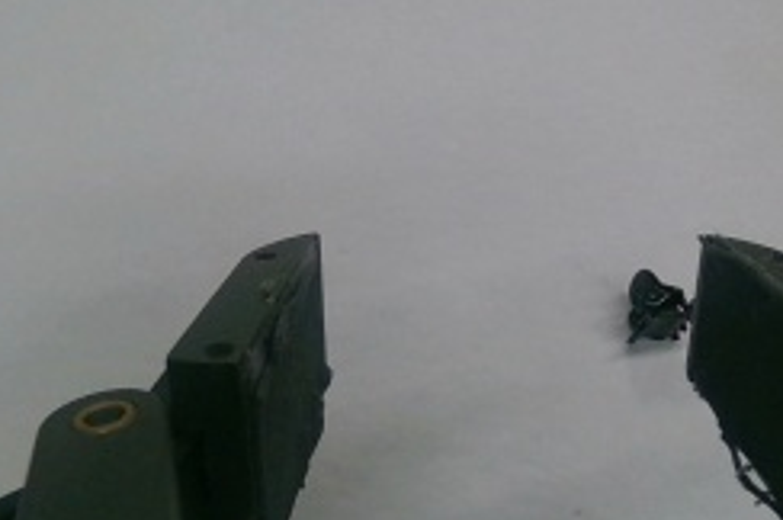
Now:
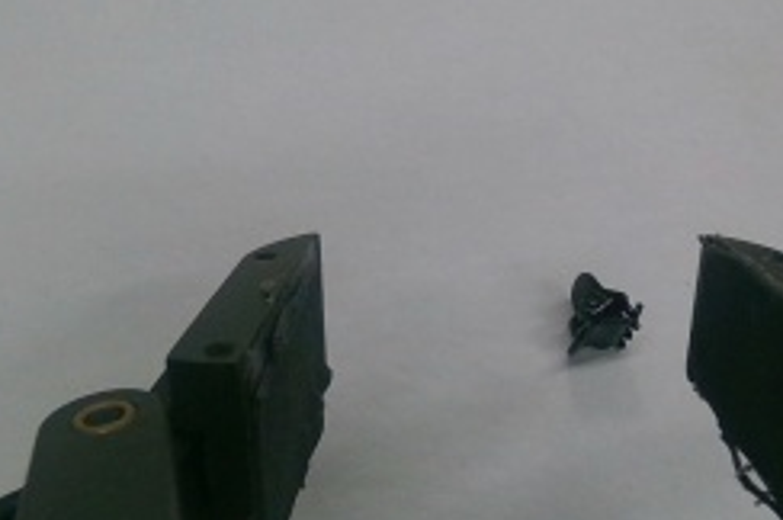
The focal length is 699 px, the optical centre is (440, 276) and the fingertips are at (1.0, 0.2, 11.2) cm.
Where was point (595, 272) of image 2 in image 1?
[652, 269]
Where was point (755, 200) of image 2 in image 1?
out of view
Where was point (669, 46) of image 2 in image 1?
[699, 62]
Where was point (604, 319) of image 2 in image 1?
[662, 312]
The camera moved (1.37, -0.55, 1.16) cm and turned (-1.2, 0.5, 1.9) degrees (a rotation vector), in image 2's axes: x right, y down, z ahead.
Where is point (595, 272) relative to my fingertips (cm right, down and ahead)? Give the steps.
In image 1: (652, 269)
Lens distortion: small
With the camera's turn undone = (652, 269) rotated by (1.2, -0.5, -1.9) degrees = (645, 247)
Shift in x = 645 − 595 = 50 px
Pixels from centre = 645 − 440 = 205 px
Depth = (focal length × move right − pixels from centre × move ahead) / shift = (699 × 1.37 − 205 × 1.16) / 50 = (957.63 − 237.8) / 50 = 719.83 / 50 = 14.4 cm
Right of the camera = (x − centre x) × depth / focal length = (595 − 440) × 14.4 / 699 = 3.2 cm
Down from the camera = (y − centre y) × depth / focal length = (272 − 276) × 14.4 / 699 = -0.1 cm
From the fingertips = (right, down, depth) − fingertips = (3.2, -0.1, 14.4) − (1.0, 0.2, 11.2) = (2.2, -0.3, 3.2) cm
Between the fingers? no
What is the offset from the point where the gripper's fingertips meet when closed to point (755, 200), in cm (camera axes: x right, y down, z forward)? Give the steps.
In image 1: out of view, so can't triangulate
Depth by eye ≈ 17.4 cm
Right of the camera = (x − centre x) × depth / focal length = (755 − 440) × 17.4 / 699 = 7.8 cm
Down from the camera = (y − centre y) × depth / focal length = (200 − 276) × 17.4 / 699 = -1.9 cm
From the fingertips = (right, down, depth) − fingertips = (7.8, -1.9, 17.4) − (1.0, 0.2, 11.2) = (6.8, -2.1, 6.2) cm
Between the fingers? no
